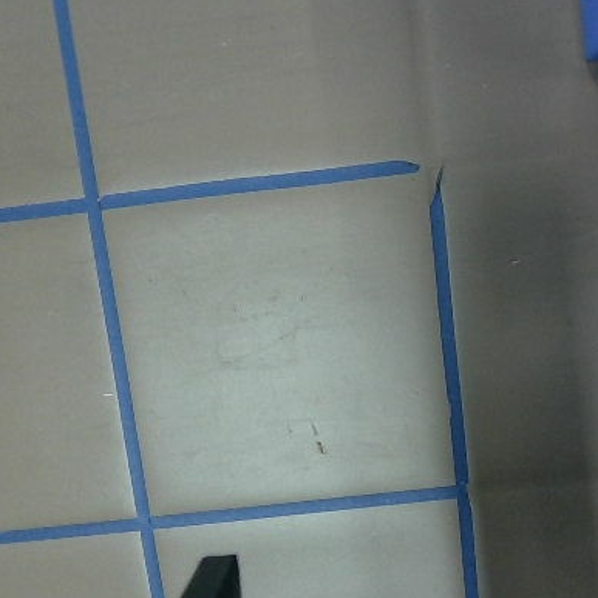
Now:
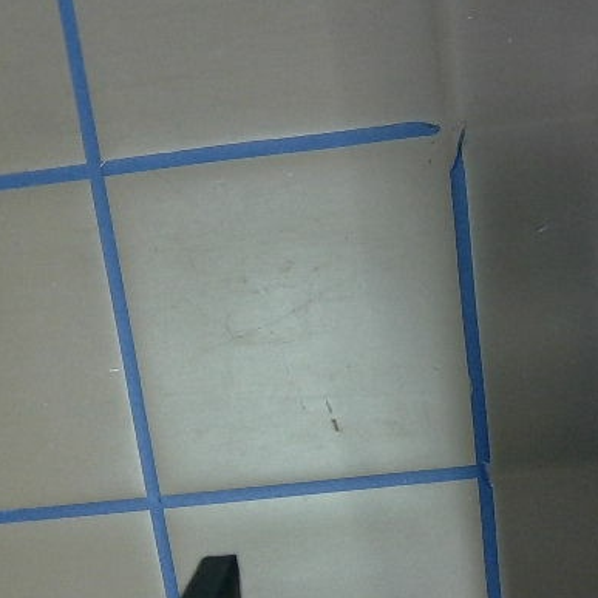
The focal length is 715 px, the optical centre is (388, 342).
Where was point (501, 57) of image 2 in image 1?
[477, 102]
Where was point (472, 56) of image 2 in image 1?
[450, 101]
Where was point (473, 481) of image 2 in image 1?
[453, 501]
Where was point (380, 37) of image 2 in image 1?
[364, 83]
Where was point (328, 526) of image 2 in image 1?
[313, 545]
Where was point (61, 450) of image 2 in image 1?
[54, 472]
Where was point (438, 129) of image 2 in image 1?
[418, 167]
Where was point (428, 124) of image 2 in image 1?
[409, 163]
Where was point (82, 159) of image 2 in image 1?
[81, 194]
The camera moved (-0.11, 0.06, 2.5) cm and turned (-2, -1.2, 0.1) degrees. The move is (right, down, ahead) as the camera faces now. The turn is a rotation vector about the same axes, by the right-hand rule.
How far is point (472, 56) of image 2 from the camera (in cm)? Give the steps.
Same point in image 1: (450, 101)
Lens distortion: small
Corrected for the turn = (450, 101) rotated by (2, 1.2, -0.1) degrees = (466, 72)
Disparity in y = 72 − 56 = 16 px
Pixels from centre = 72 − 342 = -270 px
Depth = (focal length × move down − pixels from centre × move ahead) ÷ disparity = (715 × 0.06 − (-270) × 2.5) ÷ 16 = (42.9 − (-675)) ÷ 16 = 717.9 ÷ 16 = 44.9 cm
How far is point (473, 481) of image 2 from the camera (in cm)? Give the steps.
Same point in image 1: (453, 501)
Lens distortion: small
Corrected for the turn = (453, 501) rotated by (2, 1.2, -0.1) degrees = (468, 475)
Disparity in y = 475 − 481 = -6 px, too small to triangulate
Depth ≈ 51.1 cm
